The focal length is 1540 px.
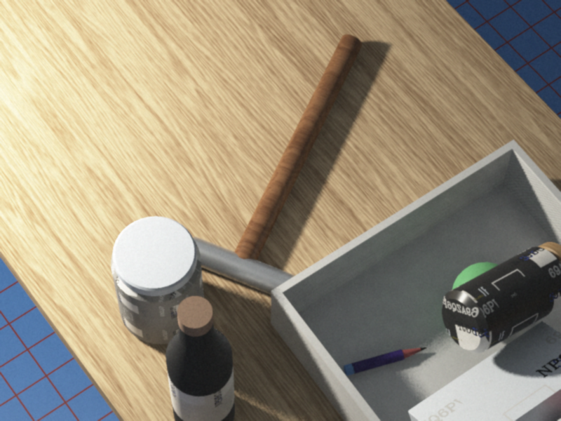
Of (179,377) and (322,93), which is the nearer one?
(179,377)

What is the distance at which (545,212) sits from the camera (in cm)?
156.7

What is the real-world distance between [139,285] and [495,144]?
44.6cm

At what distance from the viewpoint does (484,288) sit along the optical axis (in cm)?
141.5

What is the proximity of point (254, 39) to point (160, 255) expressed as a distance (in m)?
0.364

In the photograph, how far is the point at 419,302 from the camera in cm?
155.3

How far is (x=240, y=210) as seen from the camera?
160.5 cm

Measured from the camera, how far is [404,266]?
5.157ft

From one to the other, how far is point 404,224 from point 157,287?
0.270m

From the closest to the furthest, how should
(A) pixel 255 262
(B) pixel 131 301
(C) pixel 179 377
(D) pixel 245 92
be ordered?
(C) pixel 179 377 < (B) pixel 131 301 < (A) pixel 255 262 < (D) pixel 245 92

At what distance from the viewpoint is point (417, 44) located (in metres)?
1.708

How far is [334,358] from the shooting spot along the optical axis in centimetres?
152.3

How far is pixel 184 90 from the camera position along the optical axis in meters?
1.676

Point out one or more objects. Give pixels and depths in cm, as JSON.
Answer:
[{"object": "hammer", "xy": [281, 183], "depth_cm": 159.2}, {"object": "jar", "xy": [155, 276], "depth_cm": 143.0}]

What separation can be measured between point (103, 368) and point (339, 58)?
1.401ft

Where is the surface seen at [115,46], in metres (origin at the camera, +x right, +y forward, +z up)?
(-0.183, 1.703, 0.182)

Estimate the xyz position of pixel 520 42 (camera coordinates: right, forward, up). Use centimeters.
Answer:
(41.1, 262.6, 28.7)

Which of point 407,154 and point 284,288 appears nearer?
point 284,288
